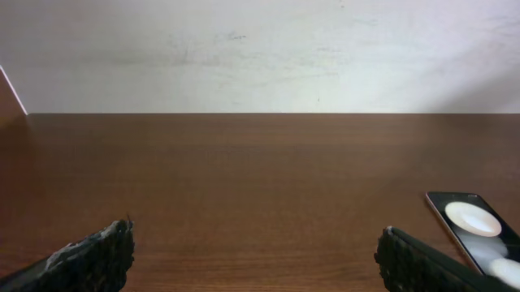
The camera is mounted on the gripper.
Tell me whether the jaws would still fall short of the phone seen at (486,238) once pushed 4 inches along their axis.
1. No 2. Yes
2.
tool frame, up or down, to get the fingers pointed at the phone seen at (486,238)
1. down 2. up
1.
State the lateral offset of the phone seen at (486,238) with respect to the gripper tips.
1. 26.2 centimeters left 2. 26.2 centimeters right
2.
